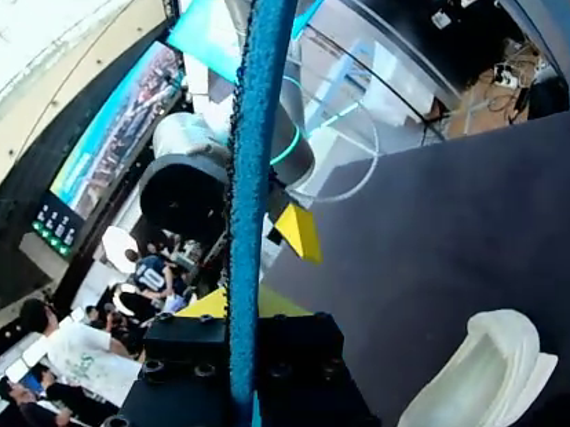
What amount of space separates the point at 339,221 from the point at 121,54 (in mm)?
6414

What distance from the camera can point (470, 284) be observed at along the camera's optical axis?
0.322 m

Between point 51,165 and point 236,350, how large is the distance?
7512mm

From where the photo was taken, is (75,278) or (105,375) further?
(75,278)

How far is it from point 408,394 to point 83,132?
737.4cm

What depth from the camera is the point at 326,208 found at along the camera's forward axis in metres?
0.922

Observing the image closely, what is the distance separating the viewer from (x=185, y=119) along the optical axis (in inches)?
16.14

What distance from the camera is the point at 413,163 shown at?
61.2cm

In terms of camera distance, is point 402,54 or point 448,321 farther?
point 402,54

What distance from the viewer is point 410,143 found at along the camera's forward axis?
2.029 meters

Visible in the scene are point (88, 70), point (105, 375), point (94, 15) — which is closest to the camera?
point (105, 375)

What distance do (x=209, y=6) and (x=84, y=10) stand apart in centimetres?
439.3

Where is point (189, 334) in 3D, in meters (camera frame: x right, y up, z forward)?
(-0.026, -0.035, 0.075)

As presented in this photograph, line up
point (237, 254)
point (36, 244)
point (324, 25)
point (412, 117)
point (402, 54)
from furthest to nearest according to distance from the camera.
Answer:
point (36, 244)
point (324, 25)
point (412, 117)
point (402, 54)
point (237, 254)

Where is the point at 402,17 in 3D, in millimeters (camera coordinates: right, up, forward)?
(814, 1205, 1451)

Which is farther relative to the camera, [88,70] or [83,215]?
[83,215]

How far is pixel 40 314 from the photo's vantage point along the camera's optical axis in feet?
3.823

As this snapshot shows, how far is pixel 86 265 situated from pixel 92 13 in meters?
5.901

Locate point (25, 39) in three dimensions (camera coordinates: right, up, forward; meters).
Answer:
(-4.274, 2.794, 2.707)

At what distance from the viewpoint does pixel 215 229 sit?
268 mm

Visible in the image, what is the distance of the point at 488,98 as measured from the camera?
1.466 metres

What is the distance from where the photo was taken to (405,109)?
1951mm

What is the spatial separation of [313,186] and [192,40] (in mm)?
1109
